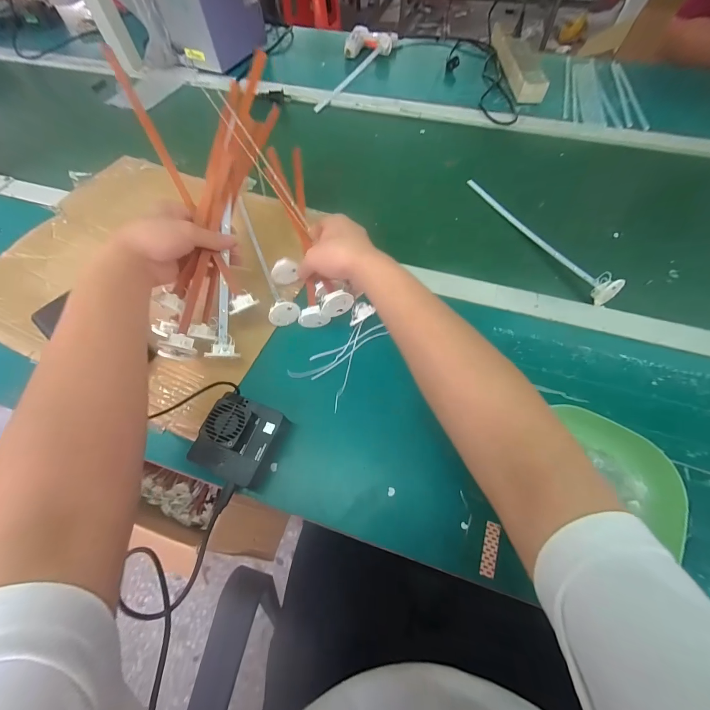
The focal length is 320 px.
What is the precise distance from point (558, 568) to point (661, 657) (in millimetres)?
46

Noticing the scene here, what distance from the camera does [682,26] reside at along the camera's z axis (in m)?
0.829

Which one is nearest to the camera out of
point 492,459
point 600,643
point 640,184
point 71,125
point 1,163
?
point 600,643

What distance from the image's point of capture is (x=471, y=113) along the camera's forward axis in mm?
643

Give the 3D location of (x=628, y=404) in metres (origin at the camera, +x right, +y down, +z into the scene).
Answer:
(0.302, 0.055, 0.351)

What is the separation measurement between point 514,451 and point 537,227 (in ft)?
1.384

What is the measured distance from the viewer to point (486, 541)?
296 millimetres

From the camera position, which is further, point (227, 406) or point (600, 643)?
point (227, 406)

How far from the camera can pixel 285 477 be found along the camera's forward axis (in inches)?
13.04

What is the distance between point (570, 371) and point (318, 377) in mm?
288

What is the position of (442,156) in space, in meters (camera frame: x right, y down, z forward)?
(0.161, -0.366, 0.586)

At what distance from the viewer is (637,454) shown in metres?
0.306

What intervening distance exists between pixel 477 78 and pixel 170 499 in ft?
4.304

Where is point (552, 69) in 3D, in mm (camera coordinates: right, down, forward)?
(447, -649, 723)

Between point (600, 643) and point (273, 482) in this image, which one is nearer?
point (600, 643)

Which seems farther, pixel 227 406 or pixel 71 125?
pixel 71 125

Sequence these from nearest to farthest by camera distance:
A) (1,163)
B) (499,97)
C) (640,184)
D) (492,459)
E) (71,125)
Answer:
1. (492,459)
2. (640,184)
3. (499,97)
4. (1,163)
5. (71,125)

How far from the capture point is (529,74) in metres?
0.629

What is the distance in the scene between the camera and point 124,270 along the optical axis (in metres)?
0.277

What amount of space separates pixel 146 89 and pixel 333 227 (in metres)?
0.818

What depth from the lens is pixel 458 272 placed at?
463 millimetres

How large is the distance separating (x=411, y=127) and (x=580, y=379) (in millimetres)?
576

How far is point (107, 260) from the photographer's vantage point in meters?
0.265
